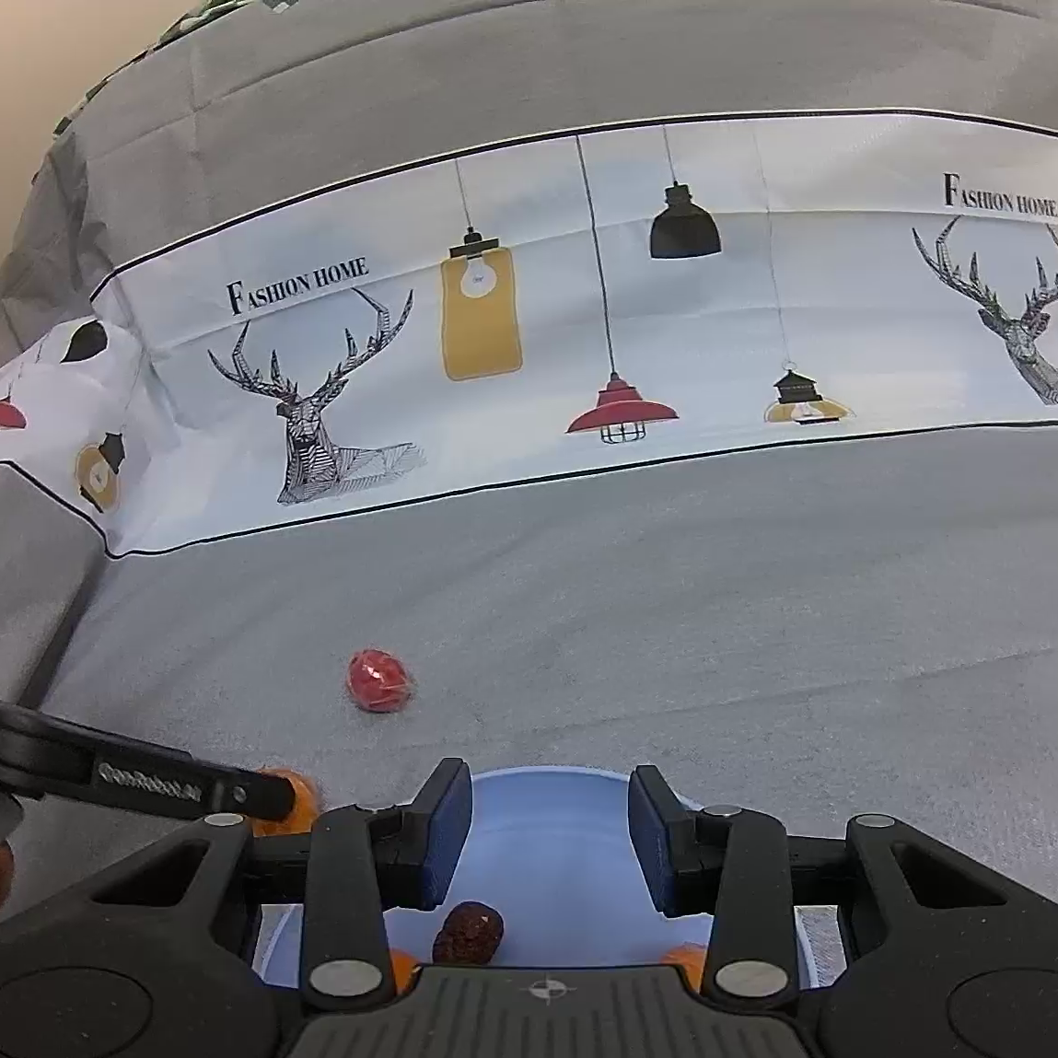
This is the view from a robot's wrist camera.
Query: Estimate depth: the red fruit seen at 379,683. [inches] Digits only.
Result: 13.3
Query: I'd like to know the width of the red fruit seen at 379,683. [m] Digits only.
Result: 0.033
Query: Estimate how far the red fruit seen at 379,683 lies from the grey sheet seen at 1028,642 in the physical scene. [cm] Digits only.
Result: 33.3
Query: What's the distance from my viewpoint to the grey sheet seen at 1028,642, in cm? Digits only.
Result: 29.1
